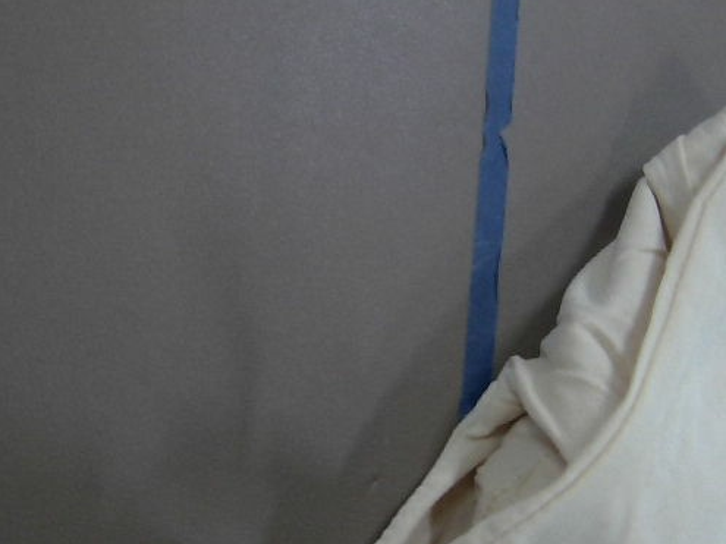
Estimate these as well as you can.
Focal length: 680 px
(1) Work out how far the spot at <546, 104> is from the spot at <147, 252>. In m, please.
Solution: The distance is about 0.128 meters.
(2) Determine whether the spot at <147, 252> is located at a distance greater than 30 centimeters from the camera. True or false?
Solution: False.
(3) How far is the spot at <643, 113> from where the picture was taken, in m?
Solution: Depth: 0.229 meters.
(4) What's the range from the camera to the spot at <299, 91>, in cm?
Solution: Roughly 17.4 centimeters from the viewpoint.
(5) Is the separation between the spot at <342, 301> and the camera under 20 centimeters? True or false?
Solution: True.
